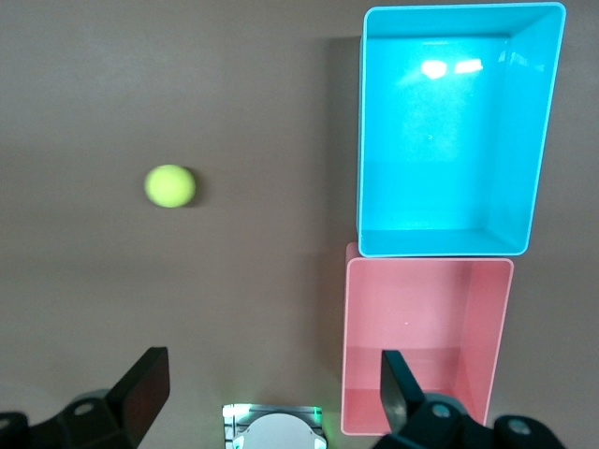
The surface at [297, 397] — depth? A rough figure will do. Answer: About 0.71 m.
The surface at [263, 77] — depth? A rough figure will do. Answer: About 0.55 m.
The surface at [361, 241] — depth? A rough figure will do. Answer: About 0.56 m.
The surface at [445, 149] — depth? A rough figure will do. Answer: About 0.57 m.
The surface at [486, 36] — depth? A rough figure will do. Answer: About 0.52 m.
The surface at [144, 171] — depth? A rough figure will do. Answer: About 0.59 m.
